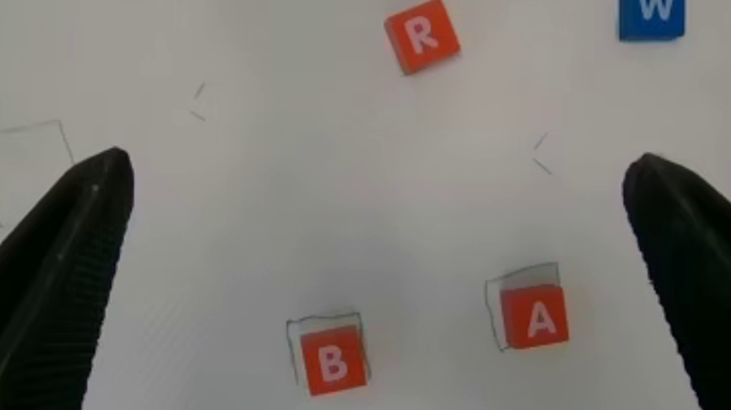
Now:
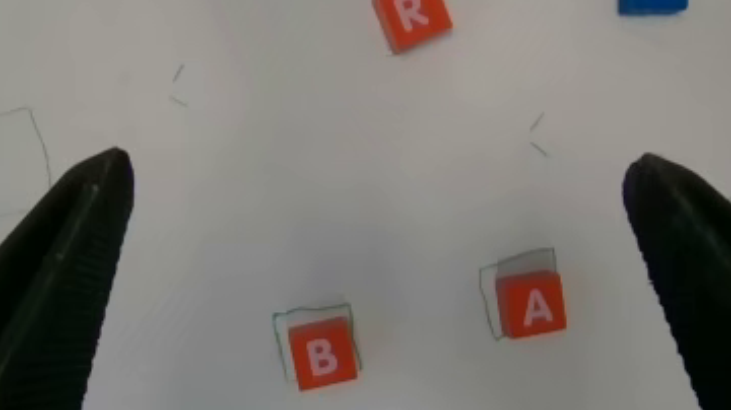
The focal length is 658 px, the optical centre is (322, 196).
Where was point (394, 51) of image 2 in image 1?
[405, 72]
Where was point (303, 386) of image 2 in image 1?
[314, 392]
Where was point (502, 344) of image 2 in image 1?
[507, 354]
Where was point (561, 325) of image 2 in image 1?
[564, 337]
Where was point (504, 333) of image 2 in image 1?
[509, 344]
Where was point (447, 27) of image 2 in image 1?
[456, 50]
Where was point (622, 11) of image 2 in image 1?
[622, 37]
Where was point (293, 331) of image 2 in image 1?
[305, 338]
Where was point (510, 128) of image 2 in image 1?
[515, 147]
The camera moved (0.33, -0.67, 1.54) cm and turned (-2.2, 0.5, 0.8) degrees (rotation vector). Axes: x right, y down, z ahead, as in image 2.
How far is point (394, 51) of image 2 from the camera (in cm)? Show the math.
In image 1: (405, 72)
Lens distortion: small
Without the rotation = (405, 72) rotated by (2.2, -0.5, -0.8) degrees = (398, 45)
Parallax in y = 45 - 51 = -6 px, too small to triangulate
Depth by eye ≈ 33.3 cm
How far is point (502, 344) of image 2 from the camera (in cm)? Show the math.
In image 1: (507, 354)
Lens distortion: small
Without the rotation = (507, 354) rotated by (2.2, -0.5, -0.8) degrees = (501, 325)
Parallax in y = 325 - 344 = -19 px
Pixels from centre = 325 - 196 = 129 px
Depth = (focal length · move down - pixels from centre · move ahead) / parallax = (658 · (-0.67) - 129 · 1.54) / (-19) = (-440.86 - 198.66) / (-19) = -639.52 / (-19) = 33.7 cm
